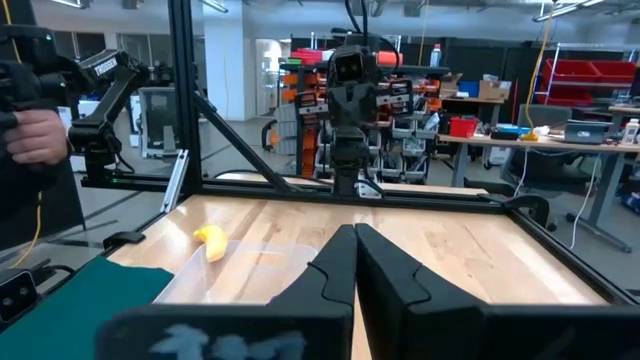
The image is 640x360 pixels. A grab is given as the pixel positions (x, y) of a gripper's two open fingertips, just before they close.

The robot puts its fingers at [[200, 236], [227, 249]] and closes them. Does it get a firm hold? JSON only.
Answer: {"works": false, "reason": "finger_hits_object"}

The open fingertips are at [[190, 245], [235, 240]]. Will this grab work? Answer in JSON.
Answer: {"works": true}

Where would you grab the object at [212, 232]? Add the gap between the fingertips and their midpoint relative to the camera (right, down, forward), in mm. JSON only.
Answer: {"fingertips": [[191, 248], [240, 245]], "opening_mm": 75, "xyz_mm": [-168, 103, 513]}

